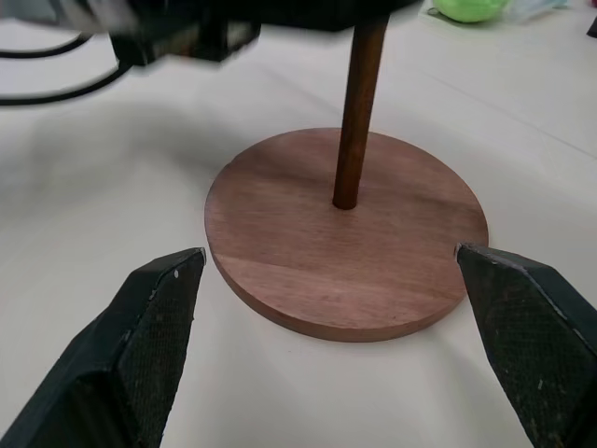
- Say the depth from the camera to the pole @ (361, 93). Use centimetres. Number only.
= 14.6
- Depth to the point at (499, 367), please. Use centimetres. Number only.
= 8.0
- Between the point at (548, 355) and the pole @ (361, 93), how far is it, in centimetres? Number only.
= 11.2
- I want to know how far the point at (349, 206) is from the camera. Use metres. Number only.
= 0.184
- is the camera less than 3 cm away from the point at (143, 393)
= No.
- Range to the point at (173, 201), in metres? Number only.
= 0.205
